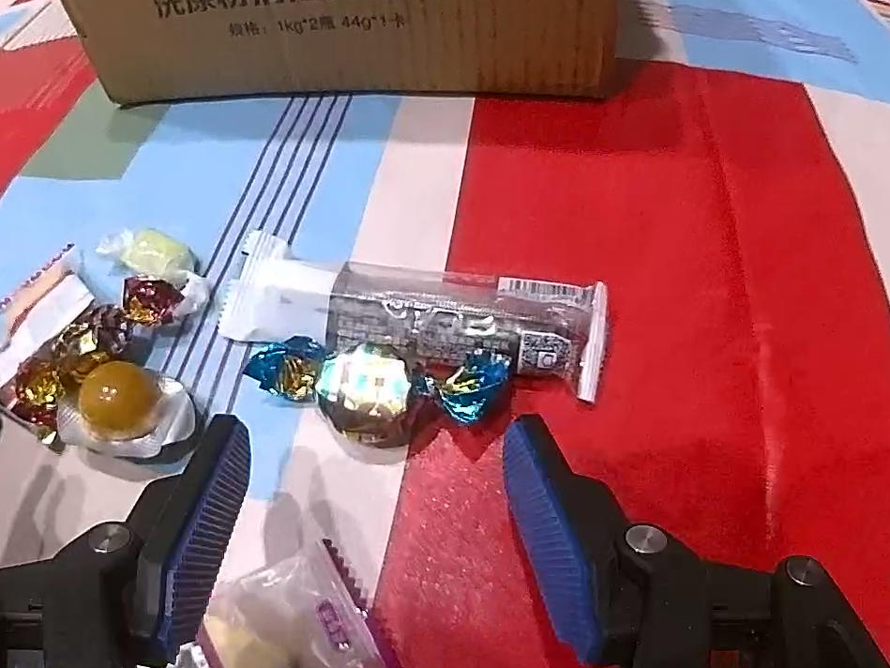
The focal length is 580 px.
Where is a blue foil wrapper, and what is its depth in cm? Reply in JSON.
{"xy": [286, 371], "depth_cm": 15.2}
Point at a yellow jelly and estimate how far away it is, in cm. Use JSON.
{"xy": [120, 392], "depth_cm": 14.7}
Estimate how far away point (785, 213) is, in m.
0.168
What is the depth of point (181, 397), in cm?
15.4
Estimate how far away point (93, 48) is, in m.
0.232
